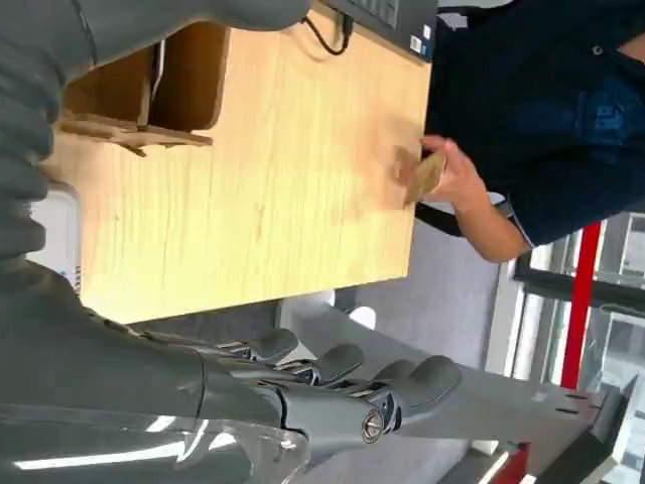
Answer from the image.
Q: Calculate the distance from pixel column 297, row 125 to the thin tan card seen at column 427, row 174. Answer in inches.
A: 9.2 in
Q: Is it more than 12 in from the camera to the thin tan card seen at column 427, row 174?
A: Yep
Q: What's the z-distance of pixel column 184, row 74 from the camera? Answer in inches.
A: 8.9 in
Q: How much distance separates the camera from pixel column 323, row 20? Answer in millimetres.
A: 443 mm
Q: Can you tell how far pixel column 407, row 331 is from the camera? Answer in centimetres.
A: 226.4 cm
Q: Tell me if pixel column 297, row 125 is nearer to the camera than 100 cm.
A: Yep
